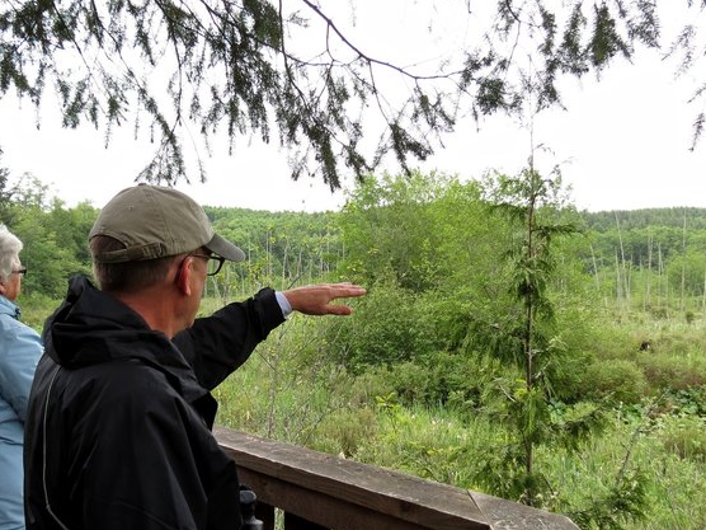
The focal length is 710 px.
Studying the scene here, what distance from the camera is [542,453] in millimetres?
6470

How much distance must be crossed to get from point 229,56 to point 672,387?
16586 millimetres

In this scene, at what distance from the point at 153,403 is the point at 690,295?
4999cm

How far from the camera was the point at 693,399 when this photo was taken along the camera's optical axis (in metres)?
16.5

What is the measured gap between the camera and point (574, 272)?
17.7m

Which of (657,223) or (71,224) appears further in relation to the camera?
(657,223)

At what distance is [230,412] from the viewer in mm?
6894

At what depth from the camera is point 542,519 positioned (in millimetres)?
1283

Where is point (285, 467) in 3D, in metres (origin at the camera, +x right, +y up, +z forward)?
(-0.15, -0.45, 1.56)

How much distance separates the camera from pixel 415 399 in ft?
47.5

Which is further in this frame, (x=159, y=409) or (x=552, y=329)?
(x=552, y=329)

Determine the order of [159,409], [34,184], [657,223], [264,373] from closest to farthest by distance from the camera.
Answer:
[159,409] → [264,373] → [34,184] → [657,223]

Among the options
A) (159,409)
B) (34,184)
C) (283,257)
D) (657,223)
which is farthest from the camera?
(657,223)

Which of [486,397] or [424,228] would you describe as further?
[424,228]

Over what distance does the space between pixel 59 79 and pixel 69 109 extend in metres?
0.14

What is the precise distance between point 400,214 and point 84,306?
25505 millimetres

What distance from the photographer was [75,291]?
1.10m

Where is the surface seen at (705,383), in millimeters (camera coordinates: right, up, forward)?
(8534, -2874, 17892)

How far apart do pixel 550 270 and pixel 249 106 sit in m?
1.50

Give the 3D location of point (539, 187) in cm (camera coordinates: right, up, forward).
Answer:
(76, 32, 297)

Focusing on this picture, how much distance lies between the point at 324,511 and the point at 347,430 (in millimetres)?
7873

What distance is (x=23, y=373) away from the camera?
1917 mm

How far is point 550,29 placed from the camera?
3044 mm
